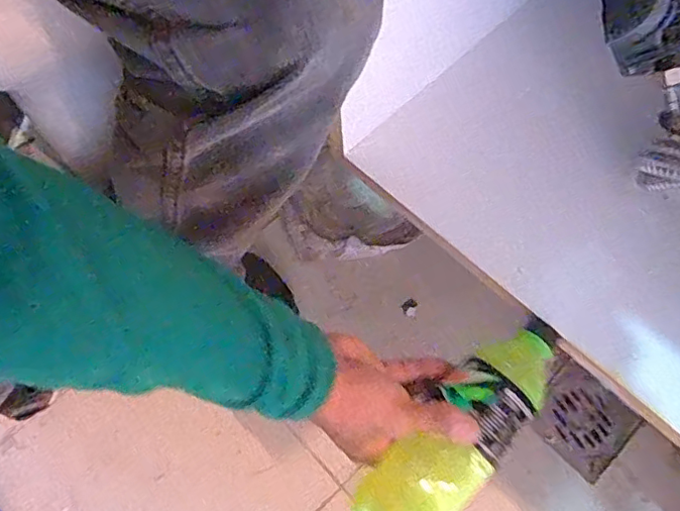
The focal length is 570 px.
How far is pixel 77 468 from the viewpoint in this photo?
639 mm

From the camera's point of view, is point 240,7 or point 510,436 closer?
point 240,7

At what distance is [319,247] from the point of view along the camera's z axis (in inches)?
28.92

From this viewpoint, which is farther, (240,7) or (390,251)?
(390,251)

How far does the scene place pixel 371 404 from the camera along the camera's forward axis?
0.401 meters

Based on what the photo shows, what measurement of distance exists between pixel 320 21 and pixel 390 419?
0.263 metres

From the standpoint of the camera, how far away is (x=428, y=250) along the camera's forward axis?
0.715 meters

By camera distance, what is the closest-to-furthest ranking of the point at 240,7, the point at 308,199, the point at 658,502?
the point at 240,7, the point at 658,502, the point at 308,199

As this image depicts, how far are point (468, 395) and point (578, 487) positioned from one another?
27.4cm

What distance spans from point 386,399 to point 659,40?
32.5cm

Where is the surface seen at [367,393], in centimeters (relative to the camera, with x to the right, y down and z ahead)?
(2.0, 9.8, 40.4)

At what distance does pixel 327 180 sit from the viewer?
2.453ft

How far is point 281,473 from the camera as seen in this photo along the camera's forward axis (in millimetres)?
630

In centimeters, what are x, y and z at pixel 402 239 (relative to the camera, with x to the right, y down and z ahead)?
(7.9, -2.0, 72.8)

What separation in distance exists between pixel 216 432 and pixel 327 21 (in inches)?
19.65

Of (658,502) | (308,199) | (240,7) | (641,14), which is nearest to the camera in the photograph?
(240,7)

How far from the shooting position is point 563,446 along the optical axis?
634mm

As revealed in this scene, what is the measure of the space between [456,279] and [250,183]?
36.3cm

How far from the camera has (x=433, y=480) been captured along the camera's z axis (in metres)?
0.415

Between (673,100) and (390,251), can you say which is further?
(390,251)

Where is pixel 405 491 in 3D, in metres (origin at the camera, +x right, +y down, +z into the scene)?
(0.047, 0.170, 0.412)

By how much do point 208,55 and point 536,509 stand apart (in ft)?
1.826

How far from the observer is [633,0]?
404mm
